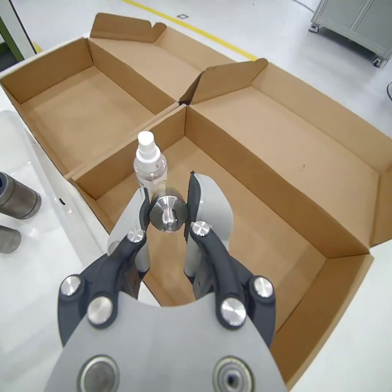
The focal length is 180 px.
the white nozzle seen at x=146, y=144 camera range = 0.160 m
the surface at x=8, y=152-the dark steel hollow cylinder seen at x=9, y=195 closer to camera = The dark steel hollow cylinder seen at x=9, y=195
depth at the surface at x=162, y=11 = 1.751 m
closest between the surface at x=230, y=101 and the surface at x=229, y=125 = The surface at x=229, y=125
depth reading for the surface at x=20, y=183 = 0.225 m
